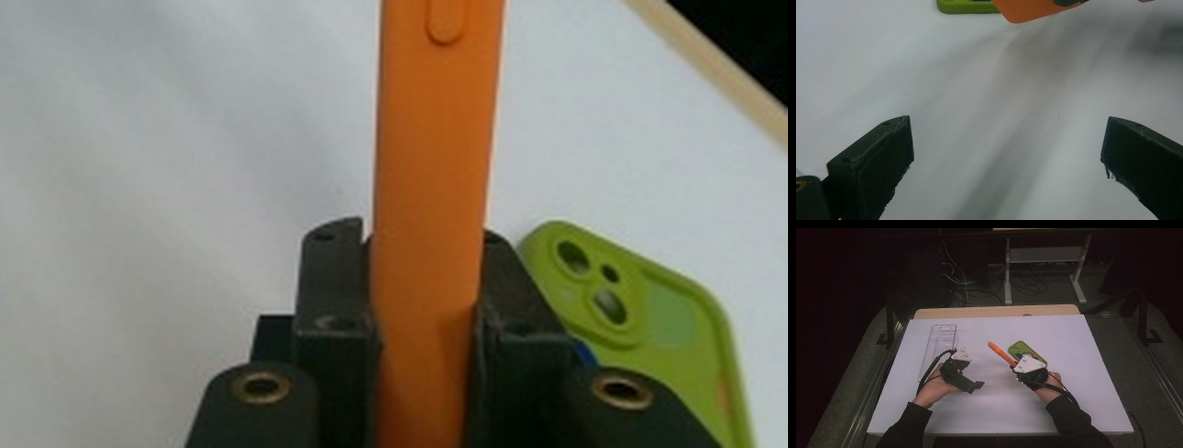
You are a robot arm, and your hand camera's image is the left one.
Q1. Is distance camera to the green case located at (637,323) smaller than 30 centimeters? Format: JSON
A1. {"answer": true}

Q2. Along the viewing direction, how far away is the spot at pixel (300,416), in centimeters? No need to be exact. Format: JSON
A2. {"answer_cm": 6}

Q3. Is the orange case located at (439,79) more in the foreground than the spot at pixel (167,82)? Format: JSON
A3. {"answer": true}

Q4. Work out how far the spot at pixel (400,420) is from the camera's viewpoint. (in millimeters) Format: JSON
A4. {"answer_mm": 84}

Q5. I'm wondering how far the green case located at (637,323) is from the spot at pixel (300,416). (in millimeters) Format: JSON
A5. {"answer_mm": 178}

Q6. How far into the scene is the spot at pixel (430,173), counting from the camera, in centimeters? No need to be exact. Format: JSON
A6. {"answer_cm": 8}

